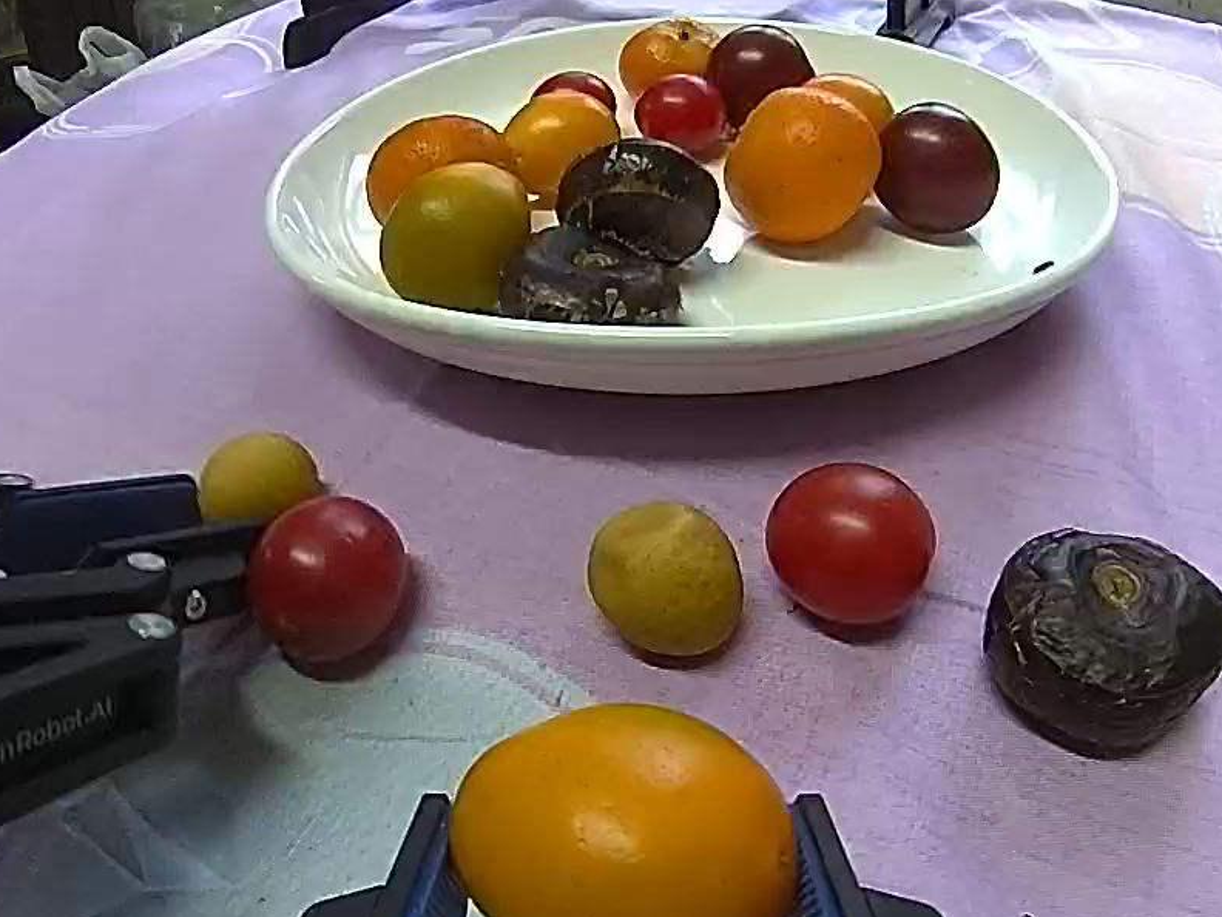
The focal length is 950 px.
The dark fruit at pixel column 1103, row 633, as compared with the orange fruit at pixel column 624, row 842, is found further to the right in the image.
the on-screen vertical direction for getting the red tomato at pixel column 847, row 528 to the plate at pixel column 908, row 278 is up
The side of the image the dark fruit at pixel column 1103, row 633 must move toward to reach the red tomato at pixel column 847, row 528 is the left.
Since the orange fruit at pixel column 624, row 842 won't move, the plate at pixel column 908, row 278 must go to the left in the image to meet it.
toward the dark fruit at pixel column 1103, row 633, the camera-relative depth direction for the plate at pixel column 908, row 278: closer
